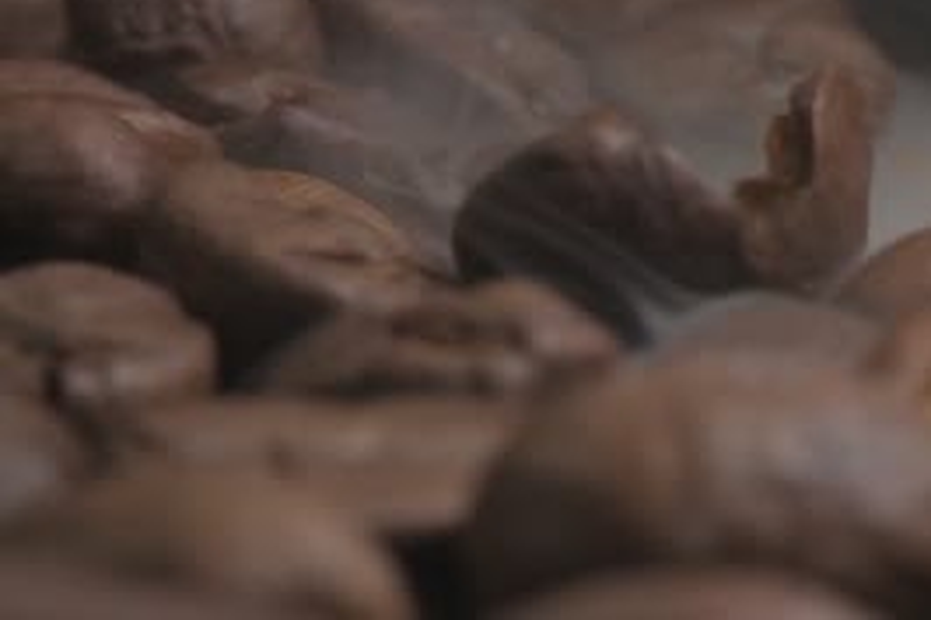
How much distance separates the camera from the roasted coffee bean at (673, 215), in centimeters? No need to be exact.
roughly 12 cm
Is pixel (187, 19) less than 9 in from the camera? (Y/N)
Y
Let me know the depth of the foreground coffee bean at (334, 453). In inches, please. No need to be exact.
roughly 4 in
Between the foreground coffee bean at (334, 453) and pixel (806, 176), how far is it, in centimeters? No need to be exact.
roughly 2 cm
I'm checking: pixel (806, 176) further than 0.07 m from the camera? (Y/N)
Y
